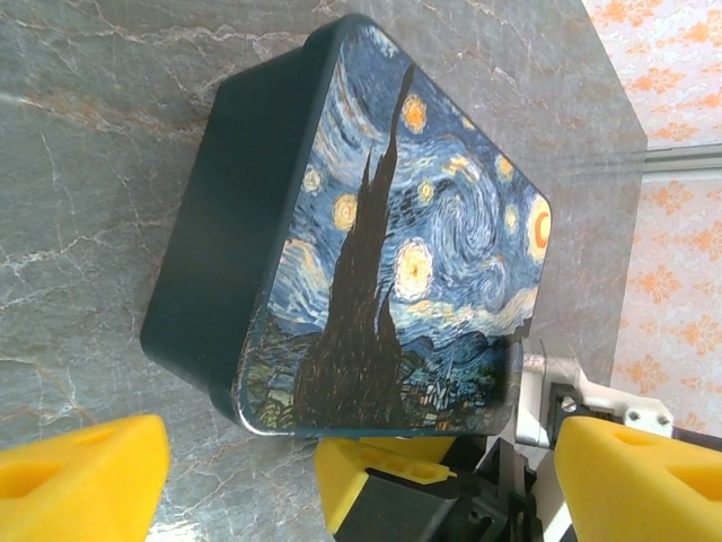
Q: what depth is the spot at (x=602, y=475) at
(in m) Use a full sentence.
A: The estimated depth of the spot at (x=602, y=475) from the camera is 0.077 metres.
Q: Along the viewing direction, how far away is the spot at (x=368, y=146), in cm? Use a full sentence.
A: Measured from the camera, the spot at (x=368, y=146) is 14.0 centimetres away.
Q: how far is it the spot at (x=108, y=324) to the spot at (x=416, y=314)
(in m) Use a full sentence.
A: The vector from the spot at (x=108, y=324) to the spot at (x=416, y=314) has a length of 0.113 metres.
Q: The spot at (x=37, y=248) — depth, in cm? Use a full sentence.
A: The camera sees the spot at (x=37, y=248) at a depth of 14.3 centimetres.
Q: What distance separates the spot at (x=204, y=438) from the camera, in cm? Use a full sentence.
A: The z-distance from the camera to the spot at (x=204, y=438) is 19.2 centimetres.
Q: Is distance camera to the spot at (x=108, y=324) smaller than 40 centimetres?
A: Yes
